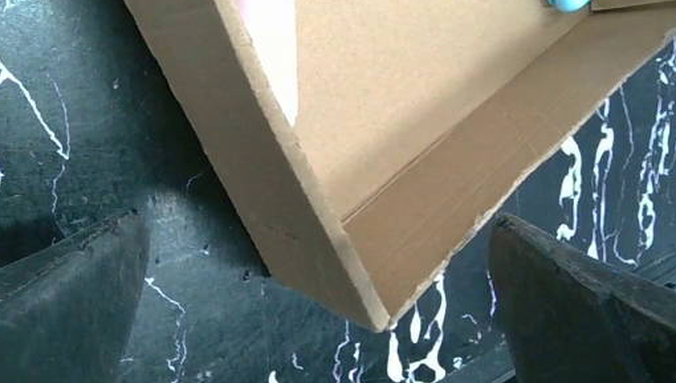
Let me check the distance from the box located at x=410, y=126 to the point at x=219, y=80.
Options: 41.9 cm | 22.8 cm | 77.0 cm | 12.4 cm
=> 12.4 cm
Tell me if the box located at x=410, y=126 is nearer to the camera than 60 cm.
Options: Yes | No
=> Yes
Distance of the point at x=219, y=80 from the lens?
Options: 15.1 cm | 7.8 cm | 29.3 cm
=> 15.1 cm
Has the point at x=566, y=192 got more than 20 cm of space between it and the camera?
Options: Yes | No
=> Yes
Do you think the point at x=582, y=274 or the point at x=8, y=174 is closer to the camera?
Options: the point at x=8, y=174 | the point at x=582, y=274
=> the point at x=582, y=274
